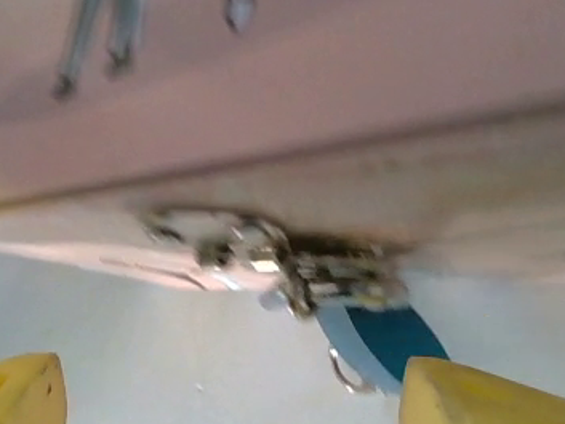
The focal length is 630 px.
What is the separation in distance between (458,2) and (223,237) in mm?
49

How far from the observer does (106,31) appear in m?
0.092

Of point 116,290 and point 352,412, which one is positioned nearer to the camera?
point 352,412

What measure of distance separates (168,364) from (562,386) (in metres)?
0.112

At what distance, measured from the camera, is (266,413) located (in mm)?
164

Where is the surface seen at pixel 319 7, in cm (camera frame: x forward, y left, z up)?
(6.4, -0.4, 2.1)

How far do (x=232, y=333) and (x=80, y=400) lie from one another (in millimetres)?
76

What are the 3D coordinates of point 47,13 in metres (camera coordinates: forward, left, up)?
(0.108, 0.043, 0.036)

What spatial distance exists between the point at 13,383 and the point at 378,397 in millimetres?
90

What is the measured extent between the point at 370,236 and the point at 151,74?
0.036 meters

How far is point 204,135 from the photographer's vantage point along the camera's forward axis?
0.071 meters

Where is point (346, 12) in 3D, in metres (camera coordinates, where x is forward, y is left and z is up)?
(0.062, -0.006, 0.020)

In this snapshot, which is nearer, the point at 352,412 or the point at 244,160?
the point at 244,160

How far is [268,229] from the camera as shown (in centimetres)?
8.5

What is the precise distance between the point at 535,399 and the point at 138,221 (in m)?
0.056

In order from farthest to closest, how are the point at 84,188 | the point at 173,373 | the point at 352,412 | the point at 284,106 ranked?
the point at 173,373 → the point at 352,412 → the point at 84,188 → the point at 284,106

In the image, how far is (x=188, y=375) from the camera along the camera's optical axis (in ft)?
0.610

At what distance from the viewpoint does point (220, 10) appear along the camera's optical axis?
7.5 cm

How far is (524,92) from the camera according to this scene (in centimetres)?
4.9

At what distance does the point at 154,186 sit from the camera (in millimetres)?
76

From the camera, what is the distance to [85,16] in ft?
0.320

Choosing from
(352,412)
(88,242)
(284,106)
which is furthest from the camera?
(352,412)

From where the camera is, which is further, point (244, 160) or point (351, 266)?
point (351, 266)
